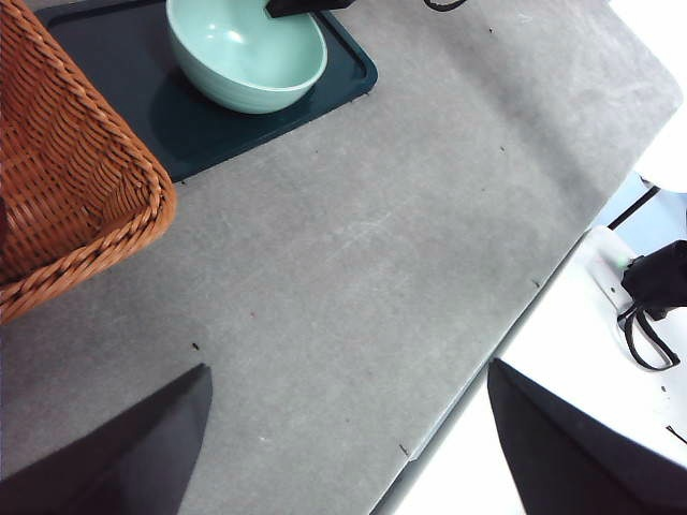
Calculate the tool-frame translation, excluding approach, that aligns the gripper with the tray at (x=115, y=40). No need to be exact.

left 19 centimetres, up 10 centimetres

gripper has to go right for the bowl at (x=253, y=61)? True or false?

false

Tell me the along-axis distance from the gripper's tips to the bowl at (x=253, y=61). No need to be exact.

approximately 36 centimetres

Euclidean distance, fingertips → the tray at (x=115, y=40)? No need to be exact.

approximately 38 centimetres

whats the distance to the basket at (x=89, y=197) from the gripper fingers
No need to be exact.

approximately 26 centimetres

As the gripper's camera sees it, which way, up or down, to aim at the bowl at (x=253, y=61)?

up

